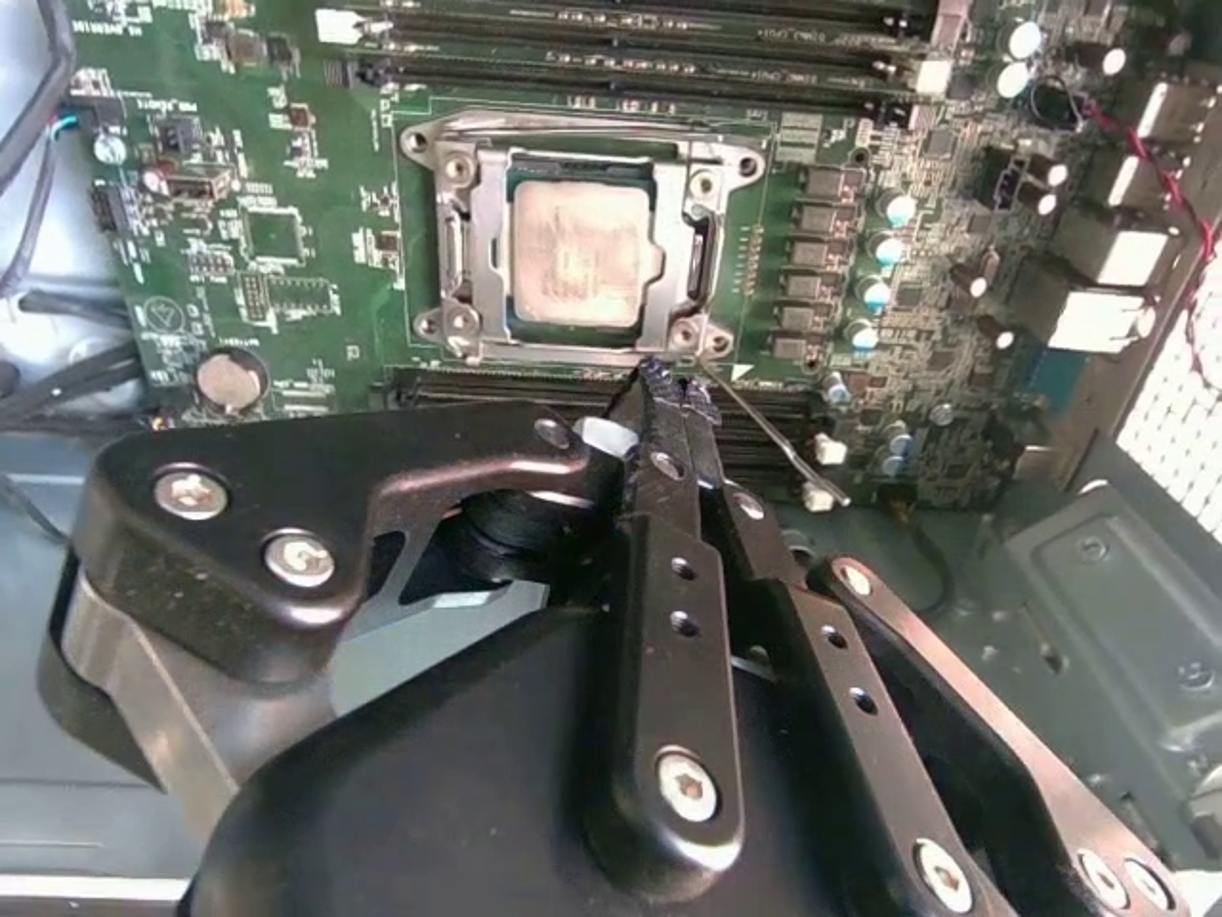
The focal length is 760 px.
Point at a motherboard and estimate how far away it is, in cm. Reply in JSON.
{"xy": [854, 209], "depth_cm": 22.3}
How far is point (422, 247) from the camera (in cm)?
23.0
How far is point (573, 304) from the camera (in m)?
0.23
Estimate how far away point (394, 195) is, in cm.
22.1
